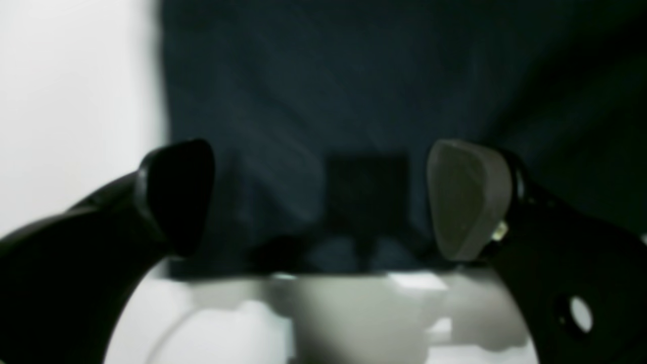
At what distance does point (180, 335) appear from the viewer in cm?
16.1

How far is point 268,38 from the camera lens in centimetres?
14.1

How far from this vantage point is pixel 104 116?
16.8 cm

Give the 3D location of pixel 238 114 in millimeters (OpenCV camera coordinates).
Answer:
(-49, -38, 148)

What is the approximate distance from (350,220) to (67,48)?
21.0 cm

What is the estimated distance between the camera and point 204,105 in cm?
15.1

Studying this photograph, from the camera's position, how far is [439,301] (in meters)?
0.12

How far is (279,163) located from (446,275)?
97 mm

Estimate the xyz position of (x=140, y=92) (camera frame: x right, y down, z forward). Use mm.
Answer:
(-111, -55, 161)

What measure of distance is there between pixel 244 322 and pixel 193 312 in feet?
0.11

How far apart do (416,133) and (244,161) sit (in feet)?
0.29

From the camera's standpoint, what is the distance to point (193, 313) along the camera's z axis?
6.23 inches

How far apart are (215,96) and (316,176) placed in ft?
0.23

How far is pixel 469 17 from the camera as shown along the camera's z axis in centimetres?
12.9

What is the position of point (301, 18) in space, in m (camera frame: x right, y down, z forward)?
(-0.014, -0.083, 0.137)

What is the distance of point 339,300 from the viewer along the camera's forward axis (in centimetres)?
13.7

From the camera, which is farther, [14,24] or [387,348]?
[14,24]

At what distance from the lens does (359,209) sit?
13.6 centimetres

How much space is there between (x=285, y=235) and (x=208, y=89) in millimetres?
90
